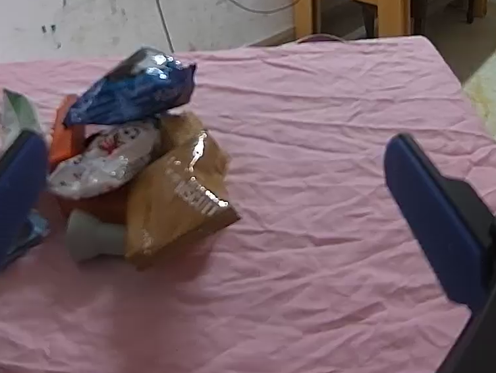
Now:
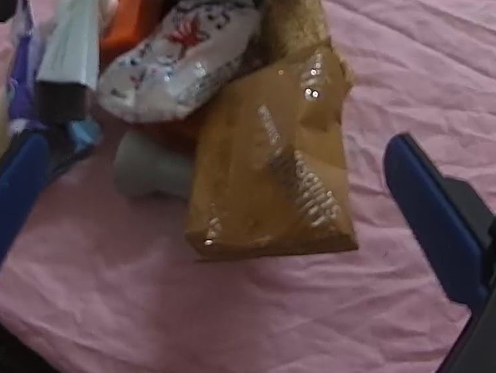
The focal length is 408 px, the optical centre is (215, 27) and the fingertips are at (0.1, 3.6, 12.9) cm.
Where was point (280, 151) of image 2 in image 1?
[182, 183]
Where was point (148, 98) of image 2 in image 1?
[89, 180]
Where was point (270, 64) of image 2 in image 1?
[169, 151]
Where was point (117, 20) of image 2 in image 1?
[55, 147]
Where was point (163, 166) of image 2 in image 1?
[102, 231]
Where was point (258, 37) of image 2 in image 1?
[159, 144]
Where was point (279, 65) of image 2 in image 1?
[175, 149]
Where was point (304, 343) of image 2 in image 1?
[233, 334]
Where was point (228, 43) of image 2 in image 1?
[140, 146]
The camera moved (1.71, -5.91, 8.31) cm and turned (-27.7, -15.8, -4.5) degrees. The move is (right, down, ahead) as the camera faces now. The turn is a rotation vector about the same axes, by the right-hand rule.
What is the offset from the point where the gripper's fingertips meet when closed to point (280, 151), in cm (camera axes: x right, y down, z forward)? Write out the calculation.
Same point in image 1: (182, 183)
Lens distortion: small
Corrected for the turn = (182, 183) rotated by (27.7, 15.8, 4.5) degrees = (292, -20)
Disparity in y = -20 − 151 = -171 px
Pixels from centre = -20 − 27 = -47 px
Depth = (focal length × move down − pixels from centre × move ahead) ÷ disparity = (408 × (-5.91) − (-47) × 8.31) ÷ (-171) = (-2411.28 − (-390.57)) ÷ (-171) = -2020.71 ÷ (-171) = 11.8 cm
Right of the camera ≈ 2.0 cm
Down from the camera ≈ 3.8 cm
From the fingertips = (right, down, depth) − fingertips = (2.0, 3.8, 11.8) − (0.1, 3.6, 12.9) = (1.9, 0.2, -1.1) cm
Between the fingers? yes
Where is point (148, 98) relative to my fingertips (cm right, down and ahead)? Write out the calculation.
Same point in image 1: (89, 180)
Lens distortion: too large to triangulate
Estimated depth ≈ 16.5 cm
Right of the camera ≈ -2.8 cm
Down from the camera ≈ 3.0 cm
From the fingertips = (right, down, depth) − fingertips = (-2.8, 3.0, 16.5) − (0.1, 3.6, 12.9) = (-2.9, -0.6, 3.6) cm
Between the fingers? no
